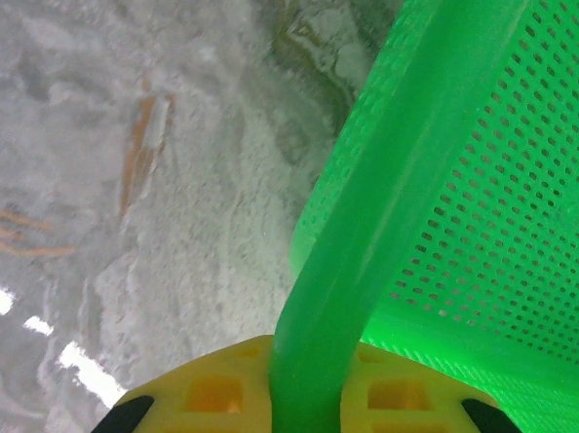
The distance from the camera to the surface at (x=59, y=288) comes out to 15.6 cm.
The distance from the camera to the surface at (x=36, y=271) is 15.2 cm.
Measured from the camera, the surface at (x=78, y=357) is 16.4 cm away.
The z-distance from the camera to the surface at (x=4, y=232) is 14.6 cm.
Straight-line distance, the surface at (x=59, y=288) to the surface at (x=4, y=232): 2.9 cm.
The surface at (x=78, y=357) lies at a distance from the surface at (x=70, y=48) of about 12.4 cm.
The range from the camera to the surface at (x=70, y=48) is 13.9 cm.
In camera coordinates, the surface at (x=521, y=62) has a depth of 15.1 cm.
